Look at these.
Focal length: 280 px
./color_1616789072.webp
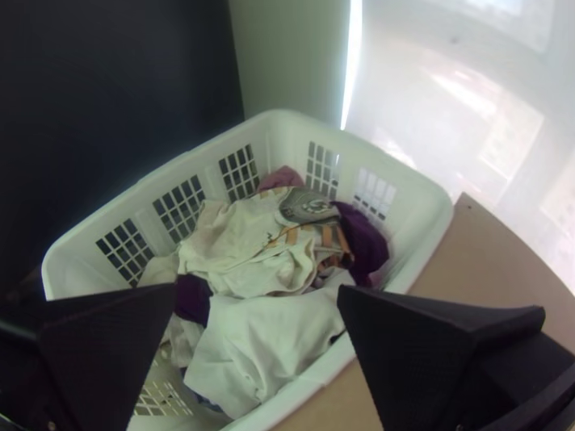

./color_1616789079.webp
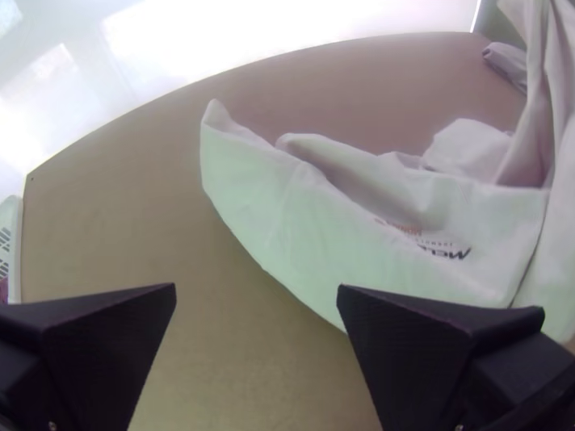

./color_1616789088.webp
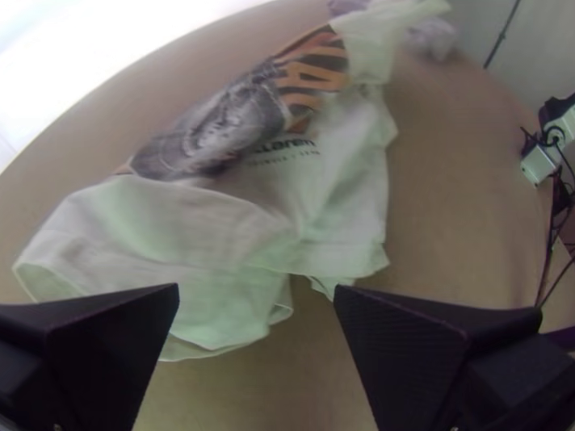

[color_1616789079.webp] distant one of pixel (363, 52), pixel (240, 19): pixel (240, 19)
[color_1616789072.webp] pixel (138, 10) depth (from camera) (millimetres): 590
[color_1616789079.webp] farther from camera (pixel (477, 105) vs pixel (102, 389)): pixel (477, 105)
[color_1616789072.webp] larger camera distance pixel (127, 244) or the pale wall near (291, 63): pale wall near (291, 63)
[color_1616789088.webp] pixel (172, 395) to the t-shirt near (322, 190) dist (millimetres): 233
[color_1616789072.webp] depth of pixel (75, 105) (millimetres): 609
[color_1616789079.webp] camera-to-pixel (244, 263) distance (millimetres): 267
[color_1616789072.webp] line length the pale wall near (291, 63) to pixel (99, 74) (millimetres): 611
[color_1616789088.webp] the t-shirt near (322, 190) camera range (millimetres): 236
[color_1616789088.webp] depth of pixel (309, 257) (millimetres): 228
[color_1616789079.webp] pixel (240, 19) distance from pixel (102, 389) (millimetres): 686
